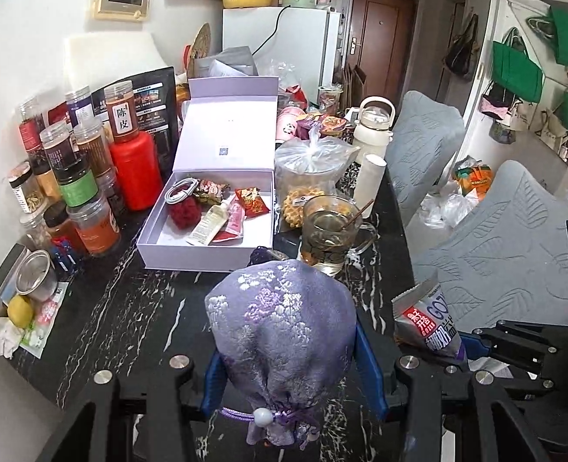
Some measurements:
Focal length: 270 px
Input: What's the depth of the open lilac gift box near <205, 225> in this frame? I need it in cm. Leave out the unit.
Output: 46.6
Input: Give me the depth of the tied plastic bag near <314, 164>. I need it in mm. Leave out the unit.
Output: 505
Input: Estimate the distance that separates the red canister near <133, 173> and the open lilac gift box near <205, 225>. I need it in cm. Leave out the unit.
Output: 19.1
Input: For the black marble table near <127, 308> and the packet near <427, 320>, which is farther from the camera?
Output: black marble table
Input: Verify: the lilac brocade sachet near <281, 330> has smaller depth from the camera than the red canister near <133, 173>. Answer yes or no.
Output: yes
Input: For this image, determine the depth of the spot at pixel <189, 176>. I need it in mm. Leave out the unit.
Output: 544
